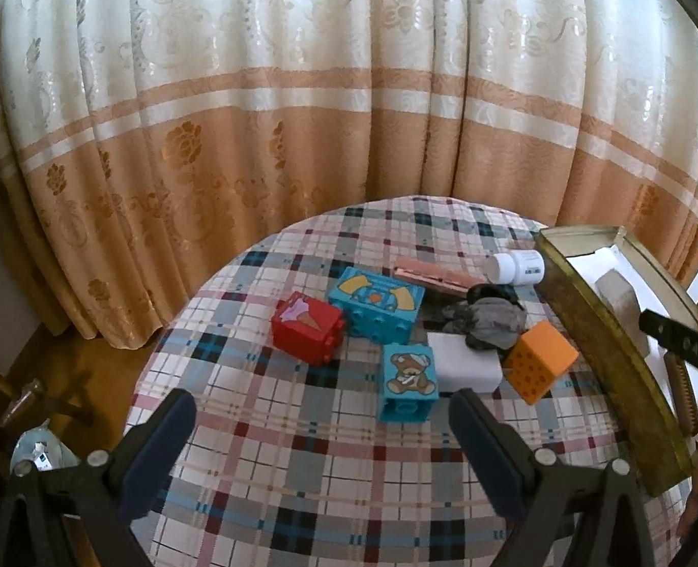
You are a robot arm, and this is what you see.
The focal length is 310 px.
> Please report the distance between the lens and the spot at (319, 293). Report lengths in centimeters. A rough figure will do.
26 cm
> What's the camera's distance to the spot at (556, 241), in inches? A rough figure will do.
12 in
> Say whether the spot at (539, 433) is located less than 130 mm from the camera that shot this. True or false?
false
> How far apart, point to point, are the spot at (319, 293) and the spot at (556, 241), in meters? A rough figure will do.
0.27 m
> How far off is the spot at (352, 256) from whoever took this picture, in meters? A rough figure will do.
0.30 m
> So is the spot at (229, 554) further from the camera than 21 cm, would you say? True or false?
false
